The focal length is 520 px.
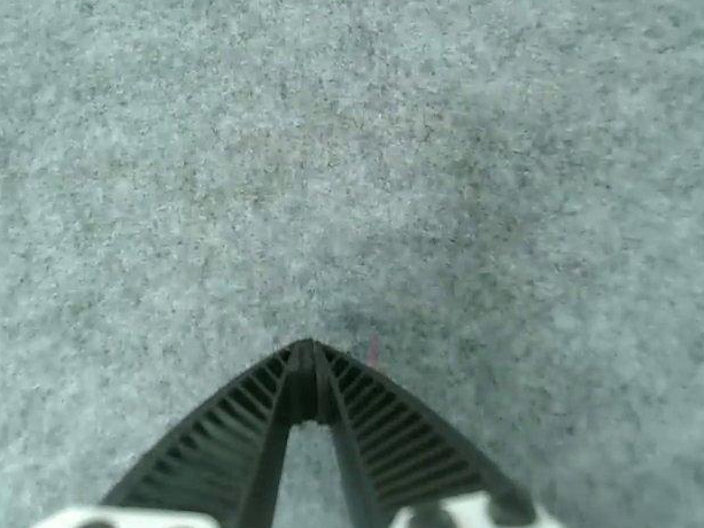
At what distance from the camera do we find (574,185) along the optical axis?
0.17 meters

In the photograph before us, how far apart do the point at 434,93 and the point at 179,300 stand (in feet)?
0.36

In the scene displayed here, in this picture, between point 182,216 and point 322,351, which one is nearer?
point 322,351

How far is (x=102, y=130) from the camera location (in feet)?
0.59

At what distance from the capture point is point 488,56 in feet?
0.61

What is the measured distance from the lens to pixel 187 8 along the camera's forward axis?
194 millimetres

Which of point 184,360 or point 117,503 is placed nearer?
point 117,503

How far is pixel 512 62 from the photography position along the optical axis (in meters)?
0.18

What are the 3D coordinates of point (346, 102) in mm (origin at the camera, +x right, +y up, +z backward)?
(-2, 56, -181)

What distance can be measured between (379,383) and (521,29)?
0.478 ft

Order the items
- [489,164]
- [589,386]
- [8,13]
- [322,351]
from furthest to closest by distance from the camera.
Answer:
1. [8,13]
2. [489,164]
3. [589,386]
4. [322,351]

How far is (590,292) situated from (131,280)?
143mm

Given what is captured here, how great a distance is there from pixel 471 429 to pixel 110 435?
104 millimetres

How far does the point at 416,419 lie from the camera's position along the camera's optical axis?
0.328 ft

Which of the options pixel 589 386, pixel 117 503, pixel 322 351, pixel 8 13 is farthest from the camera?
pixel 8 13

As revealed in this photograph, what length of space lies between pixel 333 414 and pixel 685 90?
16.5 centimetres

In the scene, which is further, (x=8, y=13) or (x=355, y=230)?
(x=8, y=13)

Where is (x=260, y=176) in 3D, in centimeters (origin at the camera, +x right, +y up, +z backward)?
(-3.1, 2.9, -17.3)

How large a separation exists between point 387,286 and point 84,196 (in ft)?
0.34

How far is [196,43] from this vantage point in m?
0.19

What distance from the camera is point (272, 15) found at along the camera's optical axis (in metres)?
0.19

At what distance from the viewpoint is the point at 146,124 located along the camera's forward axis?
179 millimetres

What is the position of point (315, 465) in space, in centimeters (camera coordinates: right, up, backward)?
(-1.0, -5.7, -14.6)
